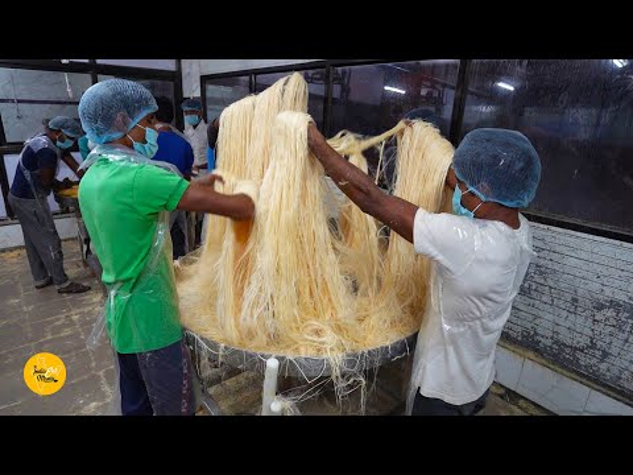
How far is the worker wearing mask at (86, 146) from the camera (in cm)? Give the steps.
Opposite edges: (85, 134), (82, 160)
Physical span: about 30.9 cm
Span in pixels = sqrt((85 - 82)^2 + (160 - 134)^2) = 26 px
Focal length: about 370 px
Depth = focal length * physical span / span in pixels = 370 * 30.9 / 26 = 439.7 cm
